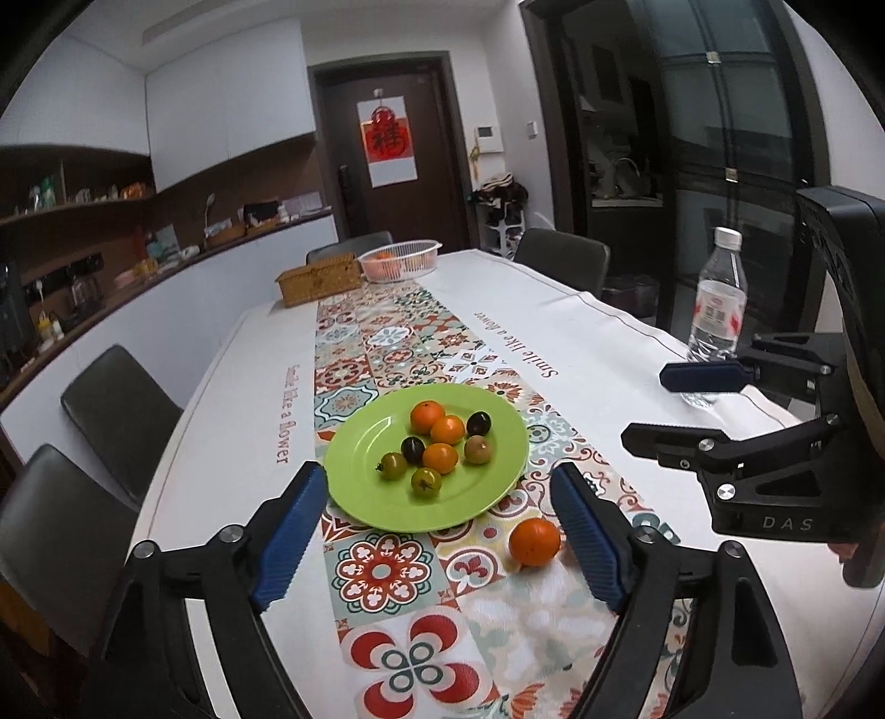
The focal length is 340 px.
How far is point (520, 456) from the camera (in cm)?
31.8
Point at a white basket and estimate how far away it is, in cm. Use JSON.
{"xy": [413, 258], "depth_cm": 95.1}
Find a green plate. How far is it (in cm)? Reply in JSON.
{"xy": [388, 505], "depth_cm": 30.1}
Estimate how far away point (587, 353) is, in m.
0.495
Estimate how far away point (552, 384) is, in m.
0.442
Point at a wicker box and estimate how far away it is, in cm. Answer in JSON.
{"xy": [333, 275], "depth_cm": 96.4}
